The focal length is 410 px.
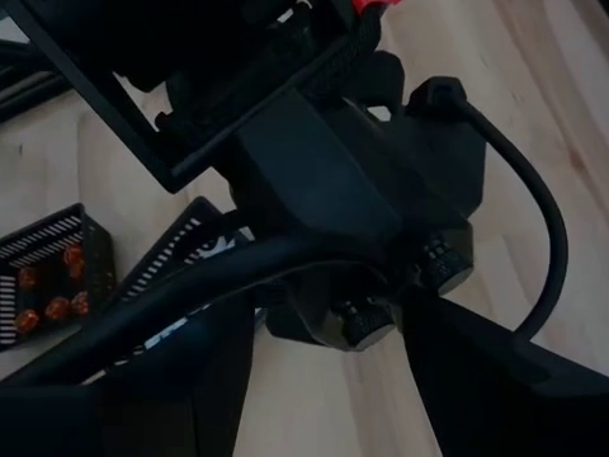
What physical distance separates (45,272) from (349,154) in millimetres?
432

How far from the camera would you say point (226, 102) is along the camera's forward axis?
120 mm

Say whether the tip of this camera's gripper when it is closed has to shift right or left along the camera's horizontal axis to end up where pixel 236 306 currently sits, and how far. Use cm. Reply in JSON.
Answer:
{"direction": "left", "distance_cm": 2.1}

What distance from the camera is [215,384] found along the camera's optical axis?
0.233ft

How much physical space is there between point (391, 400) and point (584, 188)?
20.9 cm

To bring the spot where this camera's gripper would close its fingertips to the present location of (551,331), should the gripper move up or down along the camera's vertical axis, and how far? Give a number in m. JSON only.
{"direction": "down", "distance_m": 0.051}

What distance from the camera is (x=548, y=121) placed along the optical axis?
0.329m

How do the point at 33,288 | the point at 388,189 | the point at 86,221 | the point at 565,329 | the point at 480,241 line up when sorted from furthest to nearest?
1. the point at 33,288
2. the point at 86,221
3. the point at 480,241
4. the point at 565,329
5. the point at 388,189

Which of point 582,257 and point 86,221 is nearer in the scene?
point 582,257

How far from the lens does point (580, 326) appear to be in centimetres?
28.4

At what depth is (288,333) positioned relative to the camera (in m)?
0.227

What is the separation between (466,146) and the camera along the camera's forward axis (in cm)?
20.0

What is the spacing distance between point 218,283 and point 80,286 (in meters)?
0.400

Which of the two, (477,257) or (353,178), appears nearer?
(353,178)

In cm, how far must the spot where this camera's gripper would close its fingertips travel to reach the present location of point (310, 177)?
3.3

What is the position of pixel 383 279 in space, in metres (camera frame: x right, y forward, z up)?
(0.021, 0.111, -0.014)

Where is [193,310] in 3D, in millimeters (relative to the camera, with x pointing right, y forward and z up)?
(-19, 71, -14)

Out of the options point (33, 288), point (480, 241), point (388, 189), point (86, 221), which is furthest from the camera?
point (33, 288)

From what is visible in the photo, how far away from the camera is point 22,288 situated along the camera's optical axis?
0.424 meters

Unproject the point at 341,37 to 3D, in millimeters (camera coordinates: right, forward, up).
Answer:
(11, 124, 57)

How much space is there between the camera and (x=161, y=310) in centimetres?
6.8

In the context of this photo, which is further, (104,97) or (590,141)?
(590,141)

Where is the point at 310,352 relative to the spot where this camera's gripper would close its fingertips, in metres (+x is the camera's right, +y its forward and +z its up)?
(-0.002, 0.219, -0.079)

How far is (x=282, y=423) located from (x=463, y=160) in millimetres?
238

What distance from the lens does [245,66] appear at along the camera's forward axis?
12.0 cm

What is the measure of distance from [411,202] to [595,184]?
0.889 ft

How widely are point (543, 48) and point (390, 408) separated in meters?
0.311
